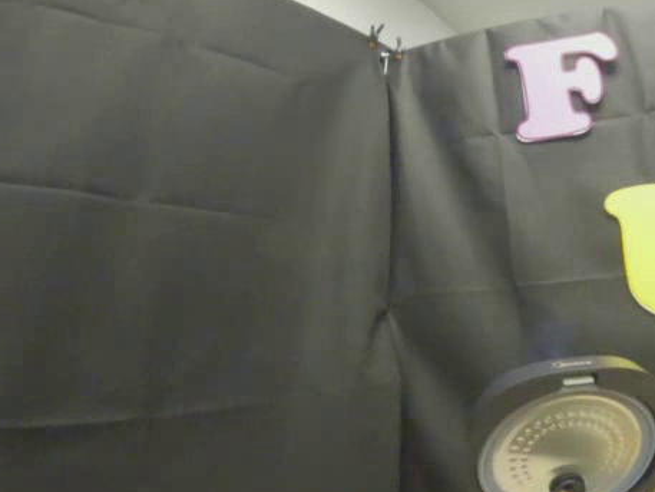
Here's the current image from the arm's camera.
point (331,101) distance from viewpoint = 116.6 cm
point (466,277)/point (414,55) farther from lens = point (414,55)
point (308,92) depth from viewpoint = 111.7 cm
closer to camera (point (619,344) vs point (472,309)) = point (619,344)
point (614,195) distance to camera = 82.7 cm
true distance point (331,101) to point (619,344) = 96.9 cm
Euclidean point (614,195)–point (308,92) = 78.9 cm
